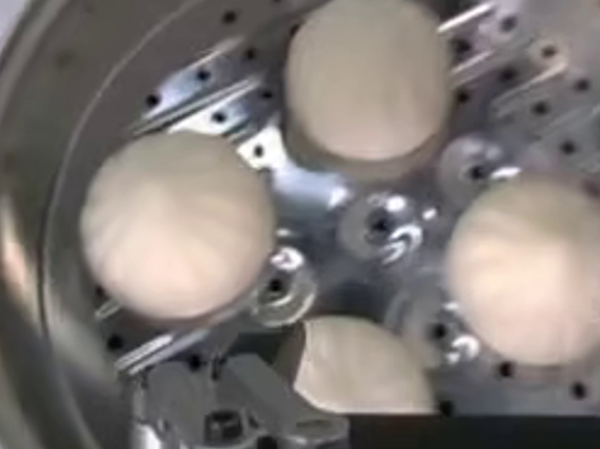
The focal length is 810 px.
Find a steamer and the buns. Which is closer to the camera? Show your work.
Steamer: pixel (1, 190), depth ≈ 29.4 cm
Buns: pixel (368, 78), depth ≈ 33.6 cm
Depths: 29.4 < 33.6
Answer: steamer
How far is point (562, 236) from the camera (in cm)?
30.7
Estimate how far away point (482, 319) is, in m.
0.321
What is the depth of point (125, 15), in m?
0.348
